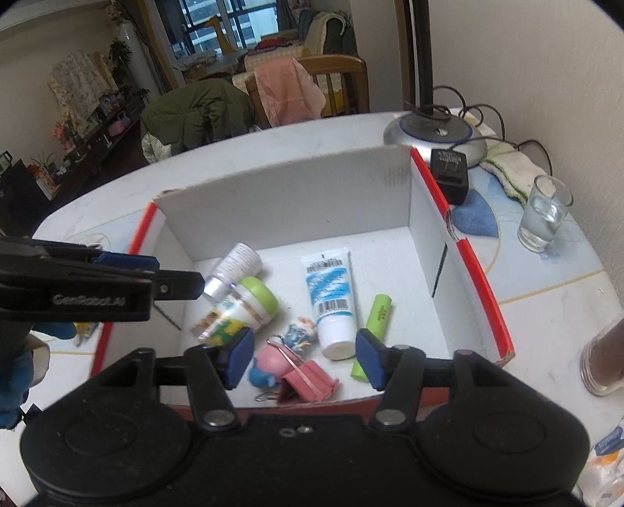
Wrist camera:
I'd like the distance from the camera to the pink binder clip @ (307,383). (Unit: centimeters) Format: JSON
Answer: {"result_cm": 22.5}
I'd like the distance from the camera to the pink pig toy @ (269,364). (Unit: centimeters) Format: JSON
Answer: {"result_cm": 23.4}
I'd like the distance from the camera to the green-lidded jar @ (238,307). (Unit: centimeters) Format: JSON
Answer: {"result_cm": 25.6}
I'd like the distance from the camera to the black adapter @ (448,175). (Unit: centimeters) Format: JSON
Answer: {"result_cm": 32.4}
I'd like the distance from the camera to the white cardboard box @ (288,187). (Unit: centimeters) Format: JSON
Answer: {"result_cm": 29.1}
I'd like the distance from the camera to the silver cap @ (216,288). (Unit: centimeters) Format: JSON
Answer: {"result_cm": 28.7}
